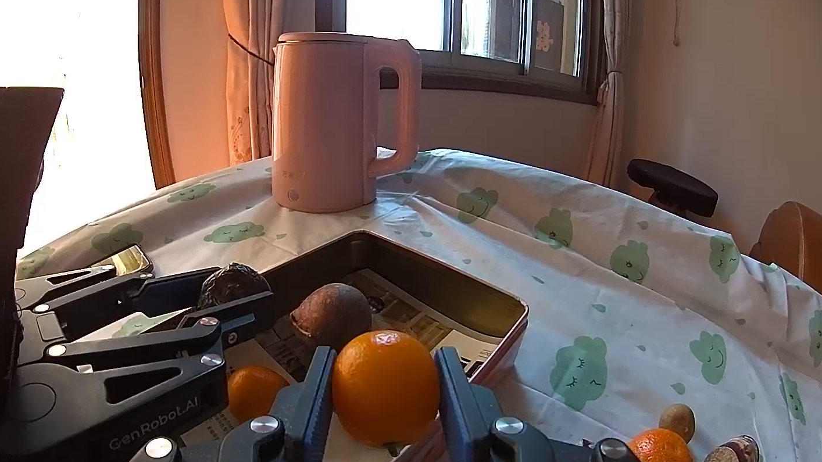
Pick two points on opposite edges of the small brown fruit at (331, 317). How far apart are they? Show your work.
Real size: about 4.4 cm
Edges: (303, 337), (364, 295)
Size in pixels = sqrt((364 - 303)^2 + (337 - 295)^2) = 74 px
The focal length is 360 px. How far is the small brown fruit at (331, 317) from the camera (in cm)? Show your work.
Distance = focal length * real size / size in pixels = 360 * 4.4 / 74 = 21.4 cm
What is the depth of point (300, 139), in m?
0.388
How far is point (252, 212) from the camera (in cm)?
41.7
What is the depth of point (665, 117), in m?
1.652
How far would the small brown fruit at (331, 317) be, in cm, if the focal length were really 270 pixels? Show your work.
Distance = focal length * real size / size in pixels = 270 * 4.4 / 74 = 16.1 cm
